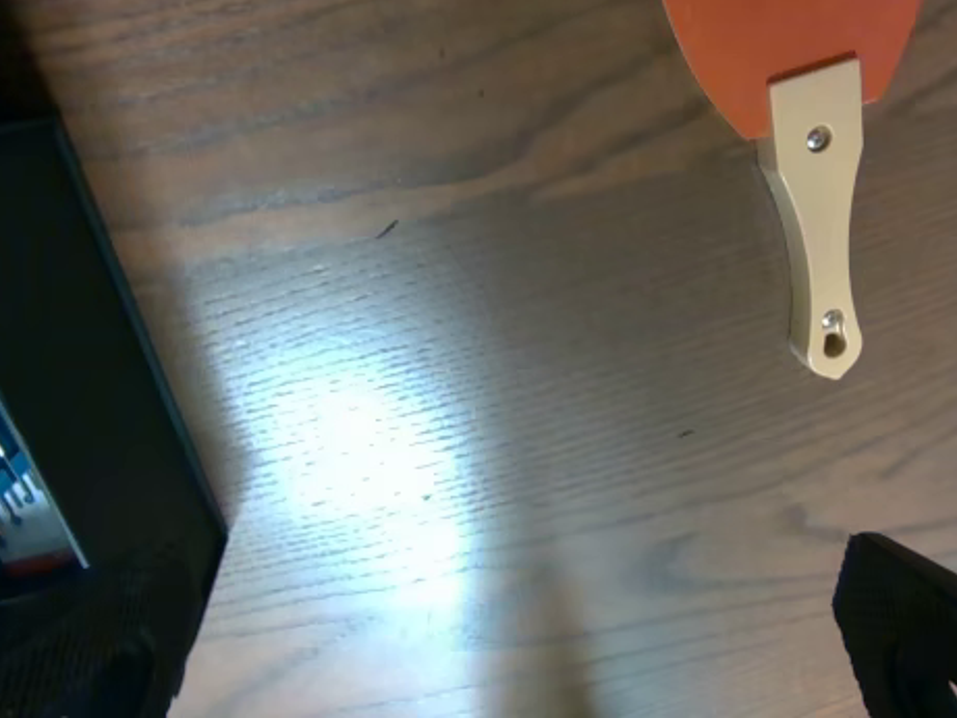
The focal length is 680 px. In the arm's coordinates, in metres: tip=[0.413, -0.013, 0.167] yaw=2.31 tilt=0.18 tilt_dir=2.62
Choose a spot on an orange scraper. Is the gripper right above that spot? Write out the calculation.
Orange scraper: at (791, 34)
Going straight down, the gripper lands at: (435, 263)
Offset right in the image ≈ 0.123 m
Offset up in the image ≈ 0.081 m
Image right, in the arm's axes = (cos(yaw), sin(yaw)) = (cos(2.31), sin(2.31)) = (-0.674, 0.739)
Image up, in the arm's axes = (-sin(yaw), cos(yaw)) = (-0.739, -0.674)
Move = offset right * image right + offset up * image up = 0.123 * (-0.674, 0.739) + 0.081 * (-0.739, -0.674) = (-0.143, 0.036) m
New position = tip + move = (0.413, -0.013) + (-0.143, 0.036) = (0.270, 0.023) m
Length of the move = sqrt((-0.143)^2 + 0.036^2) = 0.147 m
Lined up (within 0.02 m)? 0.147 >= 0.02, so no
